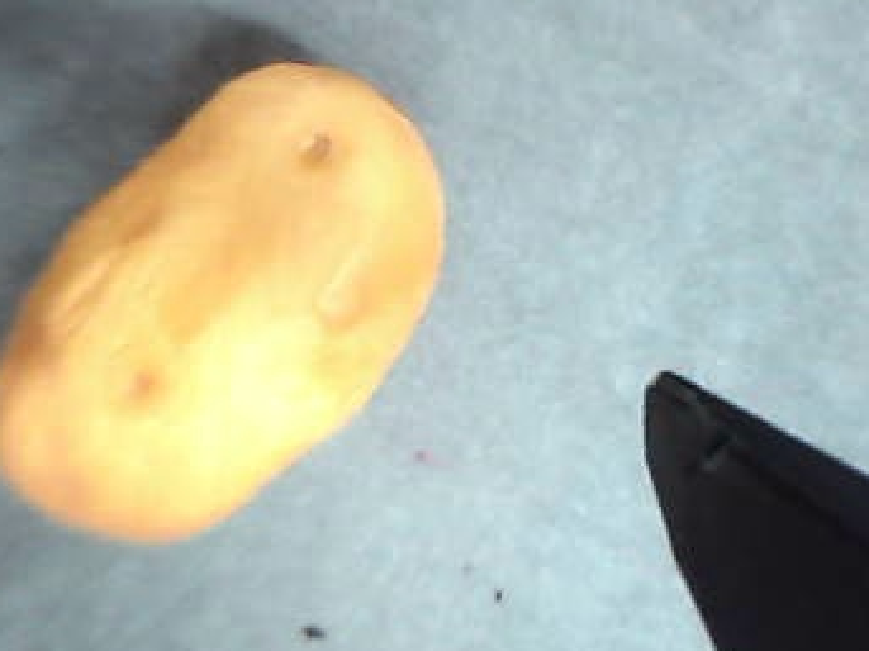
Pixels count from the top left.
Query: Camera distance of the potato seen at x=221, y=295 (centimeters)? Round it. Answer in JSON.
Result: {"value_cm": 19}
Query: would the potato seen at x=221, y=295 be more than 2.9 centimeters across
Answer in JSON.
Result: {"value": true}
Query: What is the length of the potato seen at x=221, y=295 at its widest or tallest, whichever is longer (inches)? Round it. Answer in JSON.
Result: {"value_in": 4}
